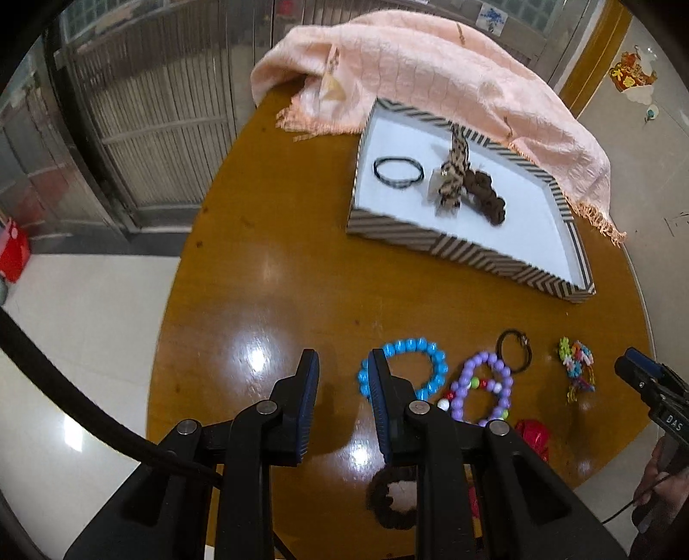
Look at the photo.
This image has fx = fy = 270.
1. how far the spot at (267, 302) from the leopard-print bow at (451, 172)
The distance is about 8.0 inches.
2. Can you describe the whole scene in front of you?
A glossy brown wooden table holds beaded bracelets, hair ties and other small accessories, with a shallow box near the far side containing a few more. A fringed cloth is bunched up behind the box. Dark gripper jaws reach in from the bottom of the view, and a metal door stands beyond the table.
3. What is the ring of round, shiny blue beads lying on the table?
It is a beaded bracelet.
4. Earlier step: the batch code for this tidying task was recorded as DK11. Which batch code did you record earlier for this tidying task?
Batch code DK11.
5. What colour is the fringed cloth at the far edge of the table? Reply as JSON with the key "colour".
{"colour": "pink"}
